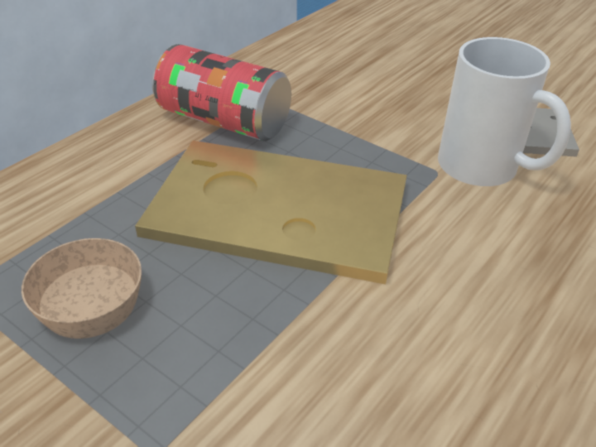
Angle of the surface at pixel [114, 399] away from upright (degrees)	90
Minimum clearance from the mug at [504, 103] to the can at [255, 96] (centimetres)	14.8
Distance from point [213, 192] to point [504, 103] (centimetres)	24.9
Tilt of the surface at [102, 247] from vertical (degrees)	14
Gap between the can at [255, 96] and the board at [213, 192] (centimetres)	1.6
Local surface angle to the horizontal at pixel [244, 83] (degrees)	32
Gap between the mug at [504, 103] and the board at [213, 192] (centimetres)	4.5
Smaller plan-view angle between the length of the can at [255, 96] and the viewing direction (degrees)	63
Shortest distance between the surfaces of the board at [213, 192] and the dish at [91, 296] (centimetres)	3.4
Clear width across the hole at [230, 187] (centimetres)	4.5
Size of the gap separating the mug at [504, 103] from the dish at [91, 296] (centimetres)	28.6
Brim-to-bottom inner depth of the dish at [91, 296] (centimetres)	2.1
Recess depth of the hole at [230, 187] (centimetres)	0.5
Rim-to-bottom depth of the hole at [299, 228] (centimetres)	0.4
